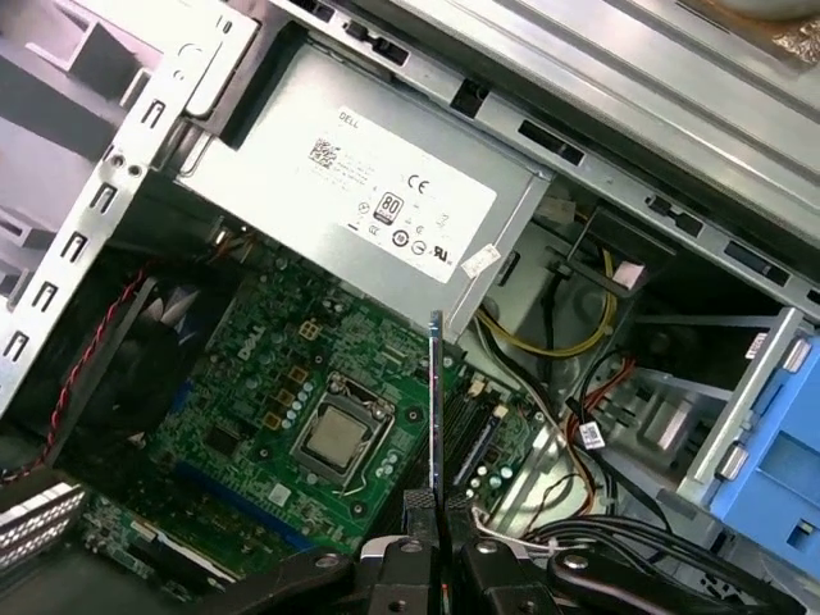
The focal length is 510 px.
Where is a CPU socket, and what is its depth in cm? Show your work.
Location: (346, 426)
Endpoints: (316, 474), (364, 398)
Apparent size = sqrt((364 - 316)**2 + (474 - 398)**2) = 90 px
Real size ~ 6.0 cm
Distance from the camera = focal length * real size / apparent size = 510 * 6.0 / 90 = 34.0 cm
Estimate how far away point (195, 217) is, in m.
0.265
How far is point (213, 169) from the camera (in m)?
0.209
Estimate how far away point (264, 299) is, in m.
0.350
